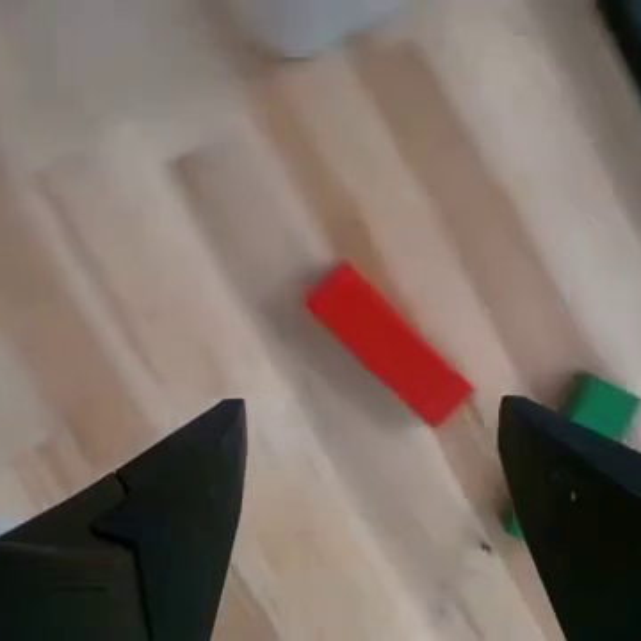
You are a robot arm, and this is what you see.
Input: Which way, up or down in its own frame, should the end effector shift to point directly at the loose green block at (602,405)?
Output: down
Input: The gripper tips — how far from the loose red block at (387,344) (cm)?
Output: 12.4cm
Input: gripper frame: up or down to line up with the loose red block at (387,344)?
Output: down
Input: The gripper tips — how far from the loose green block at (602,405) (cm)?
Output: 17.8cm
